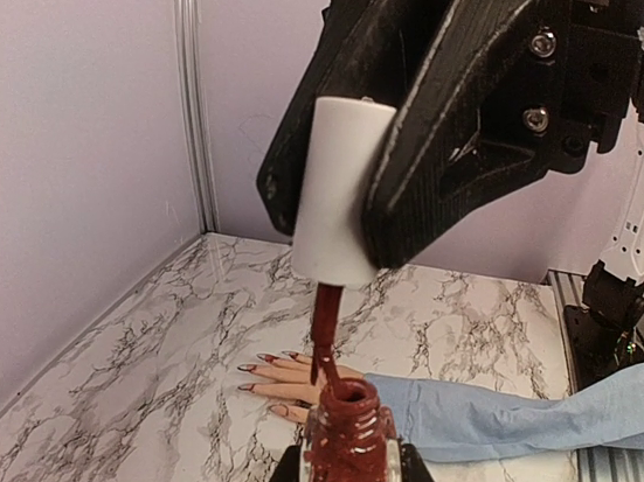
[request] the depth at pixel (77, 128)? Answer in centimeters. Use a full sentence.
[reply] The camera is separated from pixel (77, 128) by 52 cm.
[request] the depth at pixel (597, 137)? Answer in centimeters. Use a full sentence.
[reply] The camera is separated from pixel (597, 137) by 10 cm.
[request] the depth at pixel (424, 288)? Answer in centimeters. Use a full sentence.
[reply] The camera is separated from pixel (424, 288) by 63 cm.
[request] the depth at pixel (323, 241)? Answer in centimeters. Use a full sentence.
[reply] The camera is separated from pixel (323, 241) by 6 cm.
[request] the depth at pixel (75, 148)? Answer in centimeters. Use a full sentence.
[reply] The camera is separated from pixel (75, 148) by 53 cm.
